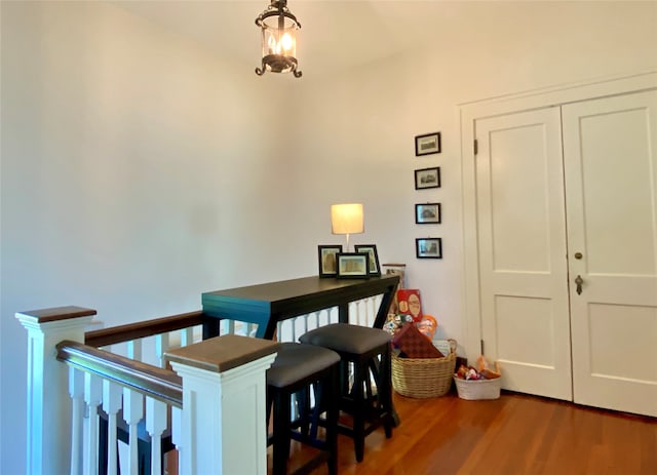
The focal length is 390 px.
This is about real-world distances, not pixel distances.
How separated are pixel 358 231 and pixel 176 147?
5.64 feet

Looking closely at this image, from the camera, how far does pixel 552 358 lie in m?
2.90

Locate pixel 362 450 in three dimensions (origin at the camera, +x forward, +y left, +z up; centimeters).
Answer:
(214, -19, -117)

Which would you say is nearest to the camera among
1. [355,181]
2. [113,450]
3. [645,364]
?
[113,450]

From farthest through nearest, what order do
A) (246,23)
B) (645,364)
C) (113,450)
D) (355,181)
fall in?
1. (355,181)
2. (246,23)
3. (645,364)
4. (113,450)

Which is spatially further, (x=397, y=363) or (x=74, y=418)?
(x=397, y=363)

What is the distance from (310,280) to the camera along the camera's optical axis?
234 cm

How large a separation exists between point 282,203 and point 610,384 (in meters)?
3.21

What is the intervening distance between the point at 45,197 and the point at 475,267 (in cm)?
310

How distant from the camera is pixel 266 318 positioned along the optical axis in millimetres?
1671

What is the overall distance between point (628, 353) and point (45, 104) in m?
4.14

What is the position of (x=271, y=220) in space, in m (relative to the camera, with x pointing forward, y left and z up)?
(4.11, 0.60, 0.18)

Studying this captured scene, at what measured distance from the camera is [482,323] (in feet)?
10.4

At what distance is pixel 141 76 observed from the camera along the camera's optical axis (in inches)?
115

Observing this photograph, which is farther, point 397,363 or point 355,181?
point 355,181

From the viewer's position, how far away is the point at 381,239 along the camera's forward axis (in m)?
3.66

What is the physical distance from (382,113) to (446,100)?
0.61 m

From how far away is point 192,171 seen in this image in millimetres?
3318

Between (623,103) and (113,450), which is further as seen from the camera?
(623,103)

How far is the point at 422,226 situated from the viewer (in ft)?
11.3

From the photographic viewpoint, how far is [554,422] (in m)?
2.56

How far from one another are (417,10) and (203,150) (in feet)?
6.74

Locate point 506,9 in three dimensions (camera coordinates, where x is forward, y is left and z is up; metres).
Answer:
(2.99, -1.37, 1.75)
